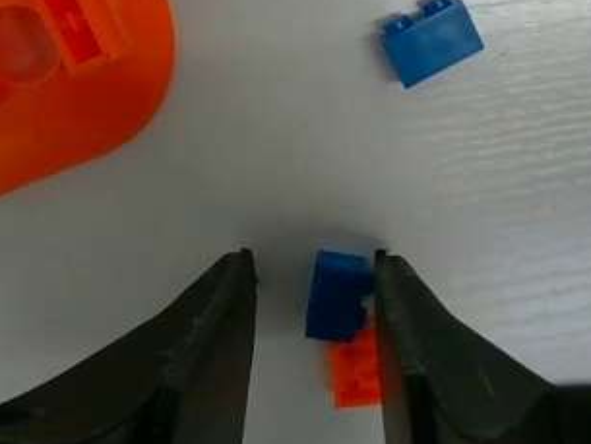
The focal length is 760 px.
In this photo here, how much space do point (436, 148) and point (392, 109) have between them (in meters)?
0.01

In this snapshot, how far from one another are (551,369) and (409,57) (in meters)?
0.07

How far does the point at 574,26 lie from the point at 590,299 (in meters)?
0.06

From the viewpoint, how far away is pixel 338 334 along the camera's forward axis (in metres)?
0.15

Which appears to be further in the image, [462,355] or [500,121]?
[500,121]

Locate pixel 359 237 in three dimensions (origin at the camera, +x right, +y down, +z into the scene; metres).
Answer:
(0.013, 0.003, 0.150)

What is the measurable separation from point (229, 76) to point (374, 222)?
40 millimetres

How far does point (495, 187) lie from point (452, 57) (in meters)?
0.03

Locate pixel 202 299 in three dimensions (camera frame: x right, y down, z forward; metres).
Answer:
(-0.014, 0.012, 0.117)

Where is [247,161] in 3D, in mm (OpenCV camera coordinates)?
(-9, -12, 146)

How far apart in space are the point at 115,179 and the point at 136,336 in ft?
0.17

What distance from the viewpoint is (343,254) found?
5.92 inches

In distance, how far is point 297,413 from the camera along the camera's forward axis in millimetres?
165

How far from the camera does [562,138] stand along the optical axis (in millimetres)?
142

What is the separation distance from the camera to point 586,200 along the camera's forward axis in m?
0.15

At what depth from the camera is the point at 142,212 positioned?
0.491 ft

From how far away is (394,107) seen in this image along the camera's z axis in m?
0.14

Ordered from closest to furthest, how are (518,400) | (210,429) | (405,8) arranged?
1. (518,400)
2. (210,429)
3. (405,8)

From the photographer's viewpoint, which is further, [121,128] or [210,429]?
[121,128]

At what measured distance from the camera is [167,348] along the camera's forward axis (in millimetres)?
97

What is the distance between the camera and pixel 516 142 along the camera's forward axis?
0.468 ft

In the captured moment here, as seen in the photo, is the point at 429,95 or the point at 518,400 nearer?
the point at 518,400

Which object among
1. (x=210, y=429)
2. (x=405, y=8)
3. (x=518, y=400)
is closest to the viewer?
(x=518, y=400)
